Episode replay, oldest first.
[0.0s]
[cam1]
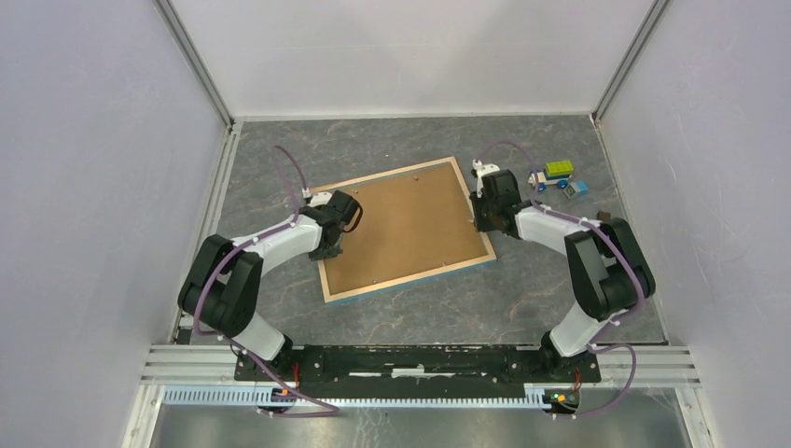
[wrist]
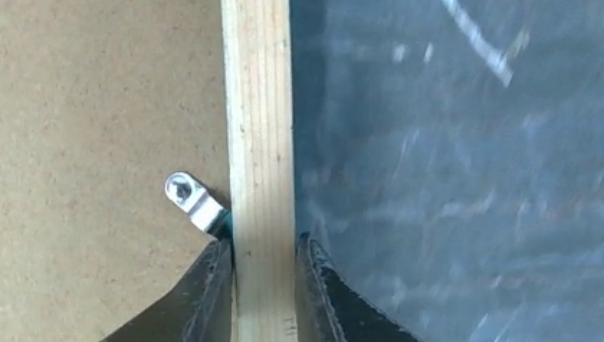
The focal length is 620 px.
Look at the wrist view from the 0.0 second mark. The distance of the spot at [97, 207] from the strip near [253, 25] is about 55 mm.
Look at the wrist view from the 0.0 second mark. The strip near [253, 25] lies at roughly 129 mm from the camera.
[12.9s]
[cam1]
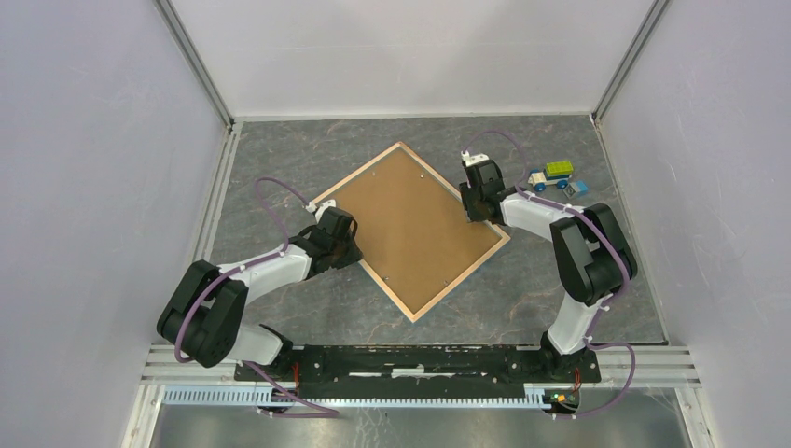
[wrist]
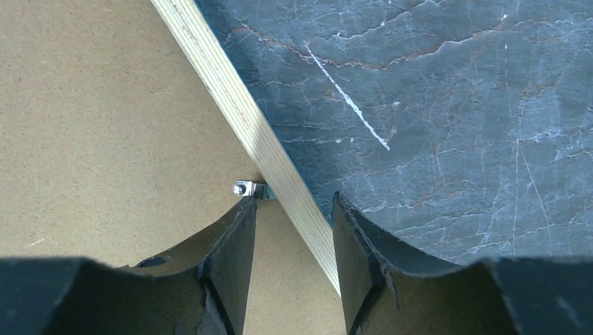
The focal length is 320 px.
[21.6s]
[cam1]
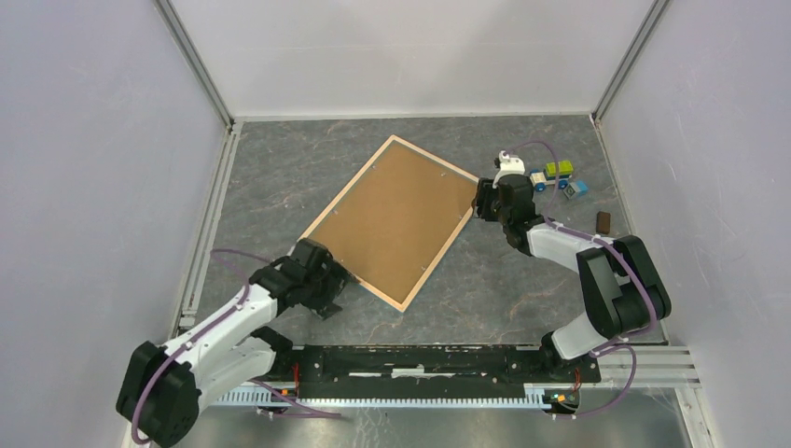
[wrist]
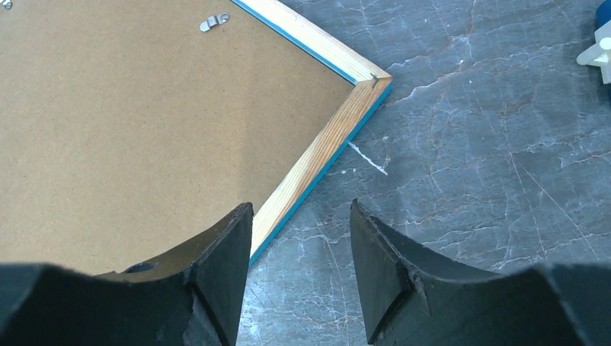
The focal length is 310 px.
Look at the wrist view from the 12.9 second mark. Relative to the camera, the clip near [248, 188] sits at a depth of 152 mm.
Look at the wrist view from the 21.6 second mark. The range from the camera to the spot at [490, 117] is 193 mm.
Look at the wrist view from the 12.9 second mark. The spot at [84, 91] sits 139 mm from the camera.
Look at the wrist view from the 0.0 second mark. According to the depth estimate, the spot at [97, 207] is 142 mm from the camera.
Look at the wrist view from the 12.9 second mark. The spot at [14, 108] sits 140 mm from the camera.
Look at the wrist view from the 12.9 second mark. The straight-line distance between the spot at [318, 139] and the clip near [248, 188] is 43 mm.
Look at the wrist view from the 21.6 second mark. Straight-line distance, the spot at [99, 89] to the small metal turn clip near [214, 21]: 109 mm.
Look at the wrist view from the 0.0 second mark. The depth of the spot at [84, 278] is 145 mm.
